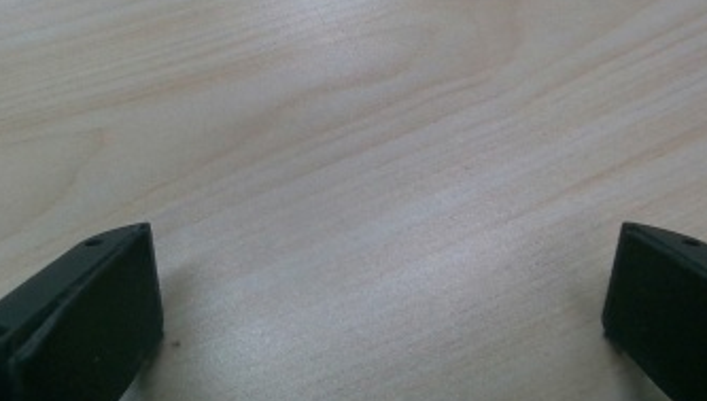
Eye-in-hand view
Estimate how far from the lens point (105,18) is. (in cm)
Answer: 14.4 centimetres
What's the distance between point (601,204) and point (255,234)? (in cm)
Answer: 9.2 centimetres
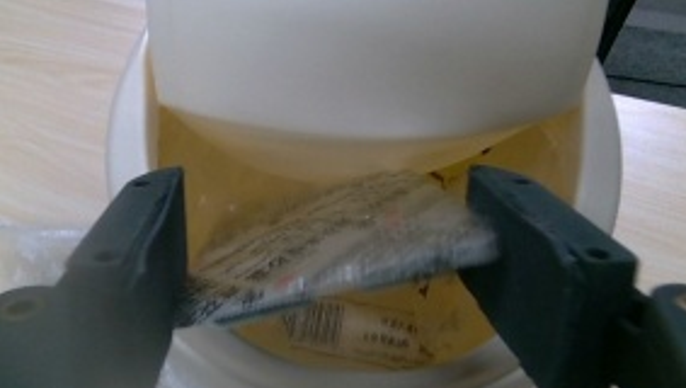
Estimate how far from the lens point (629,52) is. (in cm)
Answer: 155.7 centimetres
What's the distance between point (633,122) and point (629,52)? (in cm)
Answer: 137.9 centimetres
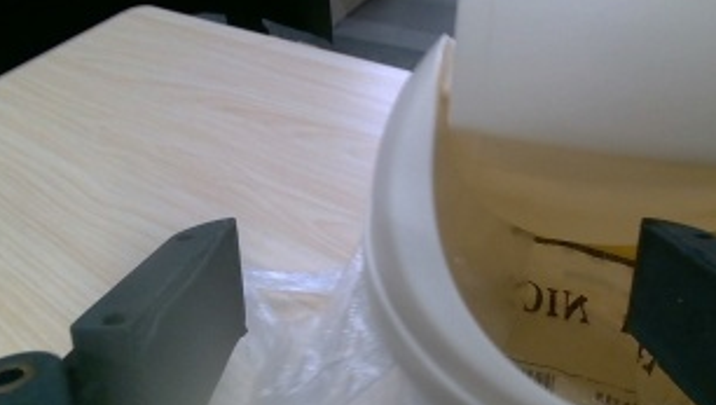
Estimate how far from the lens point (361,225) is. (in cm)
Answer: 32.6 centimetres
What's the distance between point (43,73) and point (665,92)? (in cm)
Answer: 58.6 centimetres
